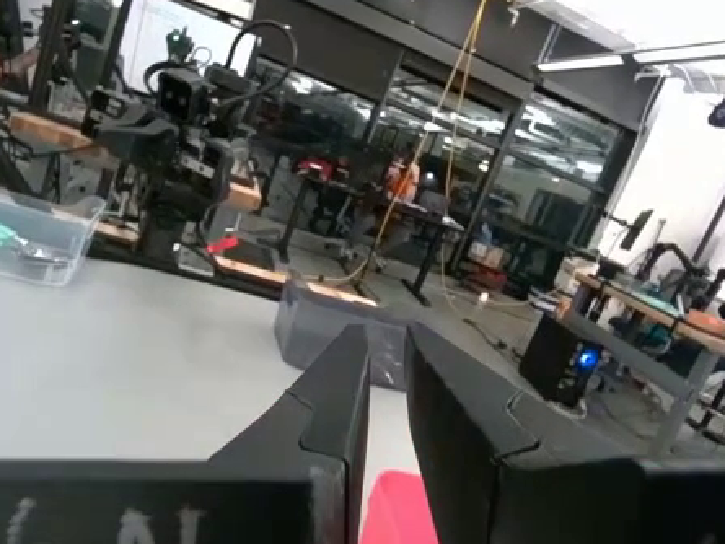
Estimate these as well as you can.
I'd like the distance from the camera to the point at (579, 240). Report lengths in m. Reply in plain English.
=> From the viewpoint of this photo, the point at (579, 240) is 5.56 m away.
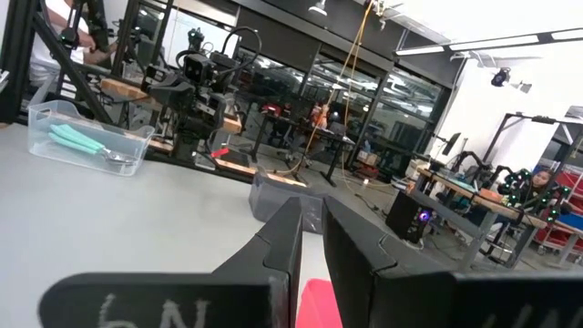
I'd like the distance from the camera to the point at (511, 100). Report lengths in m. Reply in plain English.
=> From the viewpoint of this photo, the point at (511, 100) is 4.93 m away.
